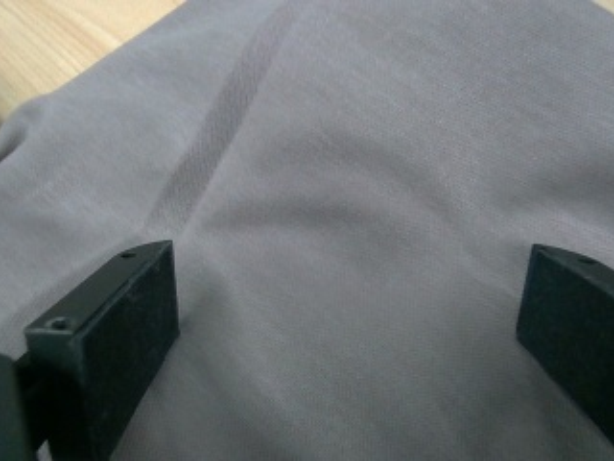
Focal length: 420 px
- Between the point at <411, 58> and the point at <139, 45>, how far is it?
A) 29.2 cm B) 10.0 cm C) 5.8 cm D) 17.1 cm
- B
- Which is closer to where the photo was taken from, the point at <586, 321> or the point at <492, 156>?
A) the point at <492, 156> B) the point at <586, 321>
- B
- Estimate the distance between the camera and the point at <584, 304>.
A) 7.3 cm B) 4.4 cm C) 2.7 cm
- A
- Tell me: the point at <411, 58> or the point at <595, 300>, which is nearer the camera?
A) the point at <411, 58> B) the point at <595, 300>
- B
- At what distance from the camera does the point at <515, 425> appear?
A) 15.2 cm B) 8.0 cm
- B
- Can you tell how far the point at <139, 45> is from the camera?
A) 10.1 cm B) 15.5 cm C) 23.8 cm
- B
